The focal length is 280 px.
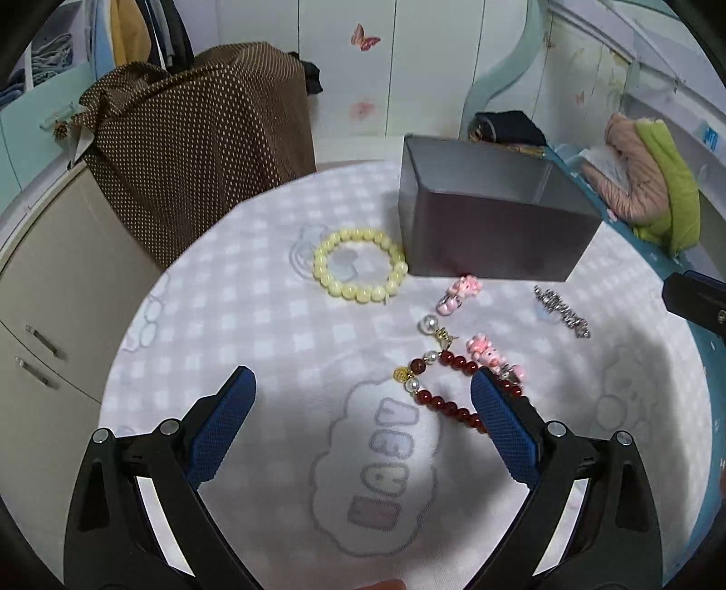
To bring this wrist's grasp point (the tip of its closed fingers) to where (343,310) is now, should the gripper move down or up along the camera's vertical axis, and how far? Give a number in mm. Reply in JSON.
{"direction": "up", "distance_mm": 24}

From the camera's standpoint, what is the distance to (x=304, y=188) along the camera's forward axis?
0.855ft

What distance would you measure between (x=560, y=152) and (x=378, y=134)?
1006mm

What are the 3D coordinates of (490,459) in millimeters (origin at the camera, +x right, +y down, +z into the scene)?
(64, 85, 112)

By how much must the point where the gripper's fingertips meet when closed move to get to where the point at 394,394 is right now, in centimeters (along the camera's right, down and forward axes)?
(1.6, 1.8, 0.7)

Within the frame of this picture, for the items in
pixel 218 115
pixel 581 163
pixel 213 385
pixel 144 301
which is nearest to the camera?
pixel 213 385

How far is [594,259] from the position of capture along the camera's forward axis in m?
0.208

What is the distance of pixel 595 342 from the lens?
0.151 meters

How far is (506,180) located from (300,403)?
0.797 feet

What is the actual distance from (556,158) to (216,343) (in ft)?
5.322

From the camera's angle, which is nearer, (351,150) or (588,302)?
(588,302)

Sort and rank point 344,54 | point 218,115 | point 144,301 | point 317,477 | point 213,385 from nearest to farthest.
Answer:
point 317,477
point 213,385
point 144,301
point 218,115
point 344,54

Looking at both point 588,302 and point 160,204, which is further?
point 160,204

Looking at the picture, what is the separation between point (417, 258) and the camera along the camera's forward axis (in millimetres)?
177

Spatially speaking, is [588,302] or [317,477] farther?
[588,302]

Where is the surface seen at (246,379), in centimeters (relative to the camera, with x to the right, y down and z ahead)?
(-4.9, 3.6, 10.5)

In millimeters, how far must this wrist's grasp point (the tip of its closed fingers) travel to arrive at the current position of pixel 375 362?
20

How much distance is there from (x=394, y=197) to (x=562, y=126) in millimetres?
1608

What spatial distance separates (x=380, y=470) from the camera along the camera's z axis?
0.367ft

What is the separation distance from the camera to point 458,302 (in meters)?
0.171

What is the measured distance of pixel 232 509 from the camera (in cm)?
9.3

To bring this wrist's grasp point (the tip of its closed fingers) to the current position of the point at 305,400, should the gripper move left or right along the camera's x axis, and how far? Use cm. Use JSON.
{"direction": "left", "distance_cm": 3.0}

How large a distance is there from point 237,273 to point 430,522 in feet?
0.647

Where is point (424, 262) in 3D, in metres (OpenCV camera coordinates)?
(0.040, -0.020, 0.178)

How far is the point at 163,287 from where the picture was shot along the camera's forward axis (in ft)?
0.594

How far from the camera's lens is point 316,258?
0.190 metres

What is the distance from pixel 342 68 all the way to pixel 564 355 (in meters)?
1.267
